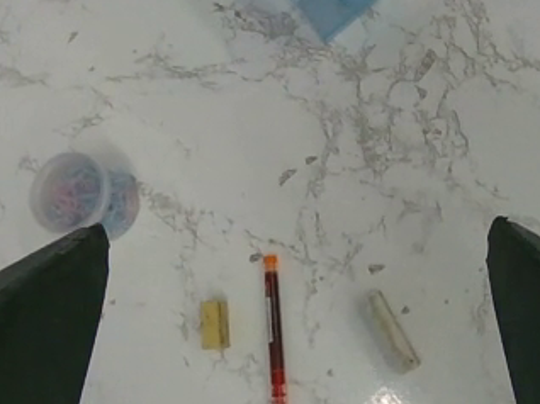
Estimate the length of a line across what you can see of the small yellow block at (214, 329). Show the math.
Physical span ≈ 3.1 cm
Opposite edges: (214, 301), (214, 348)
Apparent span = 348 - 301 = 47 px
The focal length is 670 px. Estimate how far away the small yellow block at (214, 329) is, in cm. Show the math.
Depth = focal length · physical span / apparent span = 670 · 3.1 / 47 = 44.2 cm
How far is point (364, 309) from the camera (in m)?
0.445
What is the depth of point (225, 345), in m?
0.454
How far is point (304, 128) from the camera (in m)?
0.487
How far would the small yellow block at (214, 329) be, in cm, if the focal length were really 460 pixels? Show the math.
Depth = focal length · physical span / apparent span = 460 · 3.1 / 47 = 30.3 cm
